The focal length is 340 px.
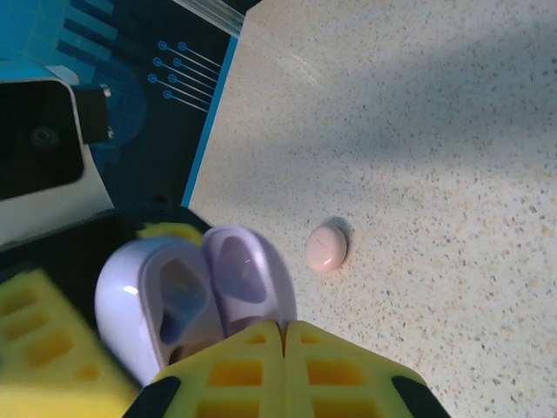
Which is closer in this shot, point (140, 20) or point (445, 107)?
point (445, 107)

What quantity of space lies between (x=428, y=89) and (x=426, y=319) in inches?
7.96

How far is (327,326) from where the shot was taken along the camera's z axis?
13.28 inches

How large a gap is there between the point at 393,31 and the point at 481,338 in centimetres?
31.0

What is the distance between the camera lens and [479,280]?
0.778ft

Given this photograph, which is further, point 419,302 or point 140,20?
point 140,20

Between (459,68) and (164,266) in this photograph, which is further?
(459,68)

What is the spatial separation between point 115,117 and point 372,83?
543 mm

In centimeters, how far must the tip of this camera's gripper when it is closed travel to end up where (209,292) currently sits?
2.5

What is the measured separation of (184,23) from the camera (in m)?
0.733

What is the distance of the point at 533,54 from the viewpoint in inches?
9.63

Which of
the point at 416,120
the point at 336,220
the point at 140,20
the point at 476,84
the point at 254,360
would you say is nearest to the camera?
the point at 254,360

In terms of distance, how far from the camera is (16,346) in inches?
3.55

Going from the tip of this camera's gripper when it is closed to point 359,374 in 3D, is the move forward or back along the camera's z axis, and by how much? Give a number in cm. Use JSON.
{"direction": "back", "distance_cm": 2.6}

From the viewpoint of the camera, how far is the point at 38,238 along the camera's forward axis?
0.131 m

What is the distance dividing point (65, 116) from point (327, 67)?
0.384 m

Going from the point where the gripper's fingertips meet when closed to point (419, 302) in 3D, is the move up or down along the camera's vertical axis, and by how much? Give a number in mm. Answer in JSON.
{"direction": "down", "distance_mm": 37}

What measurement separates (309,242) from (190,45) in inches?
23.73

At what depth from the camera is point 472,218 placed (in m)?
0.252

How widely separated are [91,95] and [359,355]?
0.133 metres

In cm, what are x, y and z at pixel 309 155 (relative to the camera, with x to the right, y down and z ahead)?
(3.7, -7.2, 42.9)

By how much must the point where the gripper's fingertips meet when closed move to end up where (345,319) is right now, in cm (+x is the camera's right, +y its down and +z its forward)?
(6.1, 6.6, 22.9)

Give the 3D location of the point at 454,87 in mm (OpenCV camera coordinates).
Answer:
(150, -107, 289)

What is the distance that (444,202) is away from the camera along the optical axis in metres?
0.272

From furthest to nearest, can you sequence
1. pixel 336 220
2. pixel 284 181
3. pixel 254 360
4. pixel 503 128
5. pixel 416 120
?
pixel 284 181 > pixel 336 220 > pixel 416 120 > pixel 503 128 > pixel 254 360

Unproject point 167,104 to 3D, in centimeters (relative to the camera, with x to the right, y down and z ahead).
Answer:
(-24.5, -23.7, 74.3)

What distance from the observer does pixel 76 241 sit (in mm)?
138
